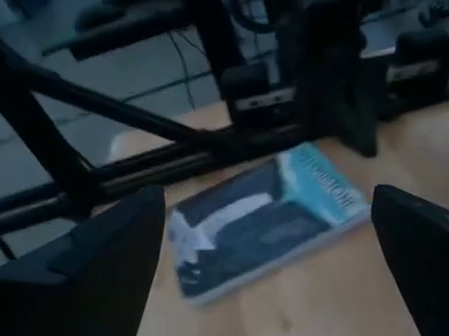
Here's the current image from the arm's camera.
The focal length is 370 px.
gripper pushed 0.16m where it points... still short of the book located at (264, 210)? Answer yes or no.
yes
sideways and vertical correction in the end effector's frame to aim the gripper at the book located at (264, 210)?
right 0.025m, down 0.179m
